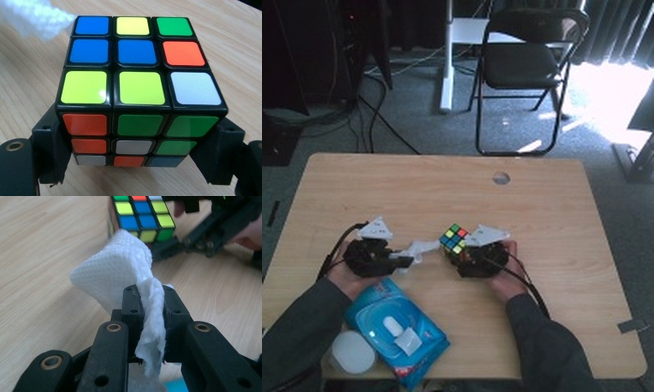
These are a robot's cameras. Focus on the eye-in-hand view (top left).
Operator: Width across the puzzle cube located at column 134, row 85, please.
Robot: 4.8 cm.
